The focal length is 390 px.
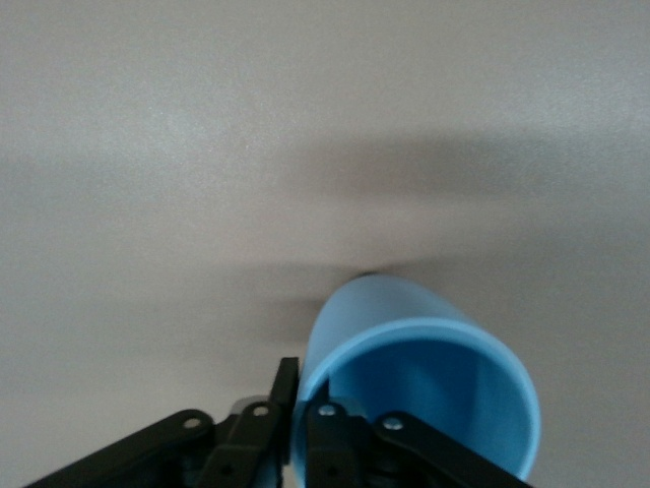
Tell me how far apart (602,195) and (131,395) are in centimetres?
29.1

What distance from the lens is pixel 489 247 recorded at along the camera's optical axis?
213 millimetres

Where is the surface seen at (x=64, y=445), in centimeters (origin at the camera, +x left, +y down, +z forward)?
(16.7, 12.5, 24.7)

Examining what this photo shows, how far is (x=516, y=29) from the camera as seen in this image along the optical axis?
0.612 feet

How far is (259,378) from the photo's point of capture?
23.4 centimetres

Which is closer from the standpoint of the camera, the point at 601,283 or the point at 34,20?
the point at 34,20

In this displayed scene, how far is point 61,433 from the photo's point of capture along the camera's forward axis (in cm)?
24.5

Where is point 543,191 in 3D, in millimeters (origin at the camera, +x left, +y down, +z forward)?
(-113, -30, 205)

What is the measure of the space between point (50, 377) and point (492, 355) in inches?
9.76

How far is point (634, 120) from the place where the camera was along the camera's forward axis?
7.72 inches

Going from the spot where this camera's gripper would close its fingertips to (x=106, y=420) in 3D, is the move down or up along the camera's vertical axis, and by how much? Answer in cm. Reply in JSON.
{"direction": "down", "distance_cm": 4.4}

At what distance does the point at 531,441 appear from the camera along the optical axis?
13.6 cm

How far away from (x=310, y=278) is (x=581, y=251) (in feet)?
0.488

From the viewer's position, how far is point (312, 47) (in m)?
0.189

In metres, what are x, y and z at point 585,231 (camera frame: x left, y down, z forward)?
(-0.138, -0.009, 0.210)

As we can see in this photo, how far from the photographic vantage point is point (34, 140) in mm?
201

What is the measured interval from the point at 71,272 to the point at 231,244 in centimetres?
9.2

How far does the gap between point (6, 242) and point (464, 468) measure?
0.248m

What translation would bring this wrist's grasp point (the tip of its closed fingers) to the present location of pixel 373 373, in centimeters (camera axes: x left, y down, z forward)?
(-3.5, 0.6, 5.1)

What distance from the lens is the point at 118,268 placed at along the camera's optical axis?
0.218 m

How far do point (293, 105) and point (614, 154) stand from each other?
0.546 feet

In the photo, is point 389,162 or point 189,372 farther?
point 189,372

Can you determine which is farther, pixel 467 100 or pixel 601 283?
pixel 601 283

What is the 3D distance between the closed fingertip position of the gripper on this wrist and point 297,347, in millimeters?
65

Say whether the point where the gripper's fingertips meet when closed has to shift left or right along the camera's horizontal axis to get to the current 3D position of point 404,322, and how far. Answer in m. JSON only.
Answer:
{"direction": "right", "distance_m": 0.037}
